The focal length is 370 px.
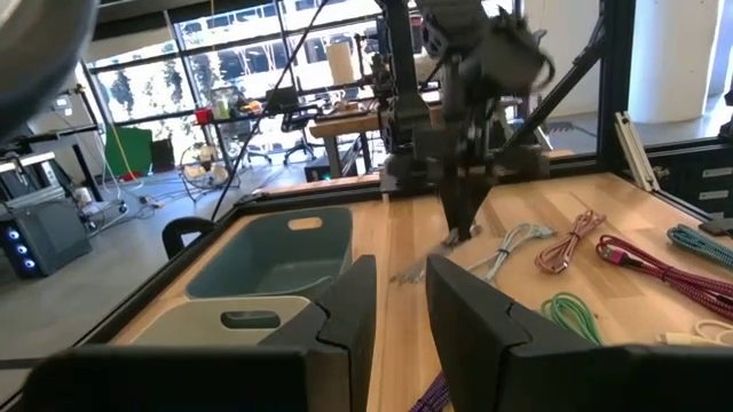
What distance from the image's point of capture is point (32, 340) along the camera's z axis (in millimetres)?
2062

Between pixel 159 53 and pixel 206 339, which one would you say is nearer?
pixel 206 339

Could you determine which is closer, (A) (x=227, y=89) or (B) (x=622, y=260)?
(B) (x=622, y=260)

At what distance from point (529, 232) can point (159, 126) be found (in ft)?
17.030

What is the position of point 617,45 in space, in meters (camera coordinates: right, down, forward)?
(0.413, -0.273, 0.609)

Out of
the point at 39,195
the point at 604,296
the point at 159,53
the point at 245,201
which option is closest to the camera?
the point at 604,296

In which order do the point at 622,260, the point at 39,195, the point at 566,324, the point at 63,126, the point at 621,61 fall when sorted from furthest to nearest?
the point at 63,126, the point at 39,195, the point at 621,61, the point at 622,260, the point at 566,324

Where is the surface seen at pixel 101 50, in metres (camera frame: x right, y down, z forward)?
(-3.245, -1.924, 4.446)

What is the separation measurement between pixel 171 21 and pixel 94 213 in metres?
2.379

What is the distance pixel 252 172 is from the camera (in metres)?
4.447

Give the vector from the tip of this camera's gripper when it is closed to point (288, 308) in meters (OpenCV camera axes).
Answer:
(-0.077, 0.063, 0.198)

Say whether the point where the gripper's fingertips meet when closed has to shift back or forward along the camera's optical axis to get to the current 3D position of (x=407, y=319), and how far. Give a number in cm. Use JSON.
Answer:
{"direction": "forward", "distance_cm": 27.5}

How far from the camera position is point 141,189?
4.593 metres

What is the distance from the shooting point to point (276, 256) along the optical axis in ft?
1.706

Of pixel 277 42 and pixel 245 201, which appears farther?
pixel 277 42

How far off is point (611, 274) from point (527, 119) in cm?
35.7

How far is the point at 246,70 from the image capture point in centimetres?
442.1

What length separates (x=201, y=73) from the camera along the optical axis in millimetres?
4472

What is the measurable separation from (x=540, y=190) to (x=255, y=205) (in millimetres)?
561

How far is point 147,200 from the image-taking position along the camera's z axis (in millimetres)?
4092

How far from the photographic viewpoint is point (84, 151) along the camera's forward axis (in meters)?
4.027

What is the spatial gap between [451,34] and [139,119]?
5345 mm

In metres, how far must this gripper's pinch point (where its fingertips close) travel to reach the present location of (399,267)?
0.382

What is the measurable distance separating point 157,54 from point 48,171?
188.3cm

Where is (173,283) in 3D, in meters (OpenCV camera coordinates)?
(-0.291, 0.110, 0.549)

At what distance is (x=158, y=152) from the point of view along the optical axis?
187.97 inches

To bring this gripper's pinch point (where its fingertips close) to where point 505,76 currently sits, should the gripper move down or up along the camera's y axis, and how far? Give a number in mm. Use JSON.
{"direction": "up", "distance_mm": 140}
